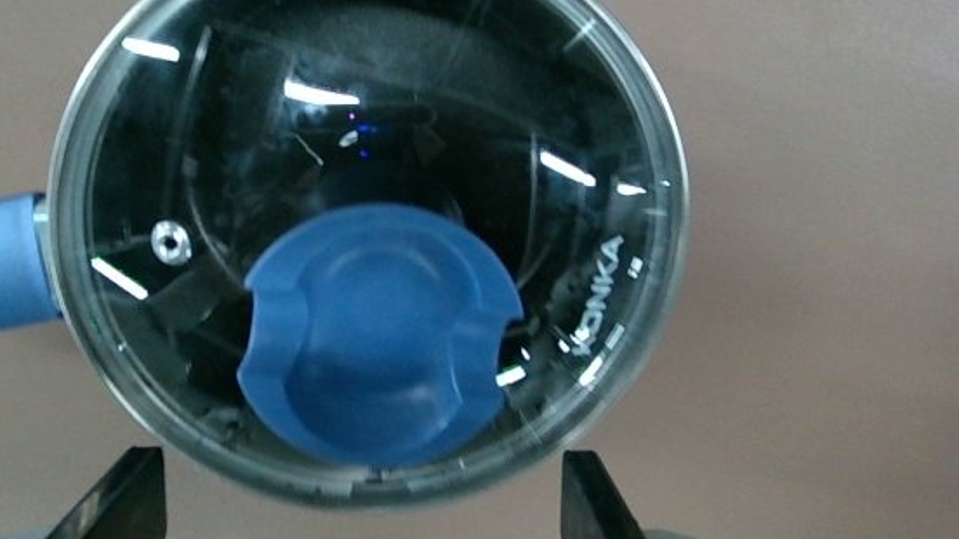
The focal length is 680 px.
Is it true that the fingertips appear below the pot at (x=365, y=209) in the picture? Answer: Yes.
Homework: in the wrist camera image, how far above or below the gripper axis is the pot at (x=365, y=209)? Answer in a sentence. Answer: The vertical component of the pot's offset from the gripper axis, in the wrist image, is 64 millimetres up.
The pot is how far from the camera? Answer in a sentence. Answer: From where the picture was taken, the pot is about 141 millimetres away.
